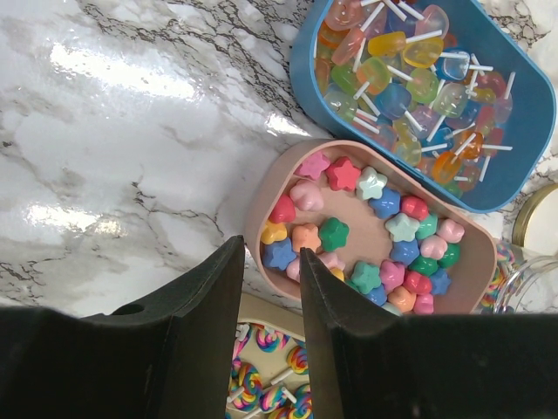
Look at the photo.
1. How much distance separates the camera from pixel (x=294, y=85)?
Around 0.207 m
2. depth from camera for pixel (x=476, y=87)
Around 0.239 m
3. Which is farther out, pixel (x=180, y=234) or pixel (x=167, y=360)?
Pixel (x=180, y=234)
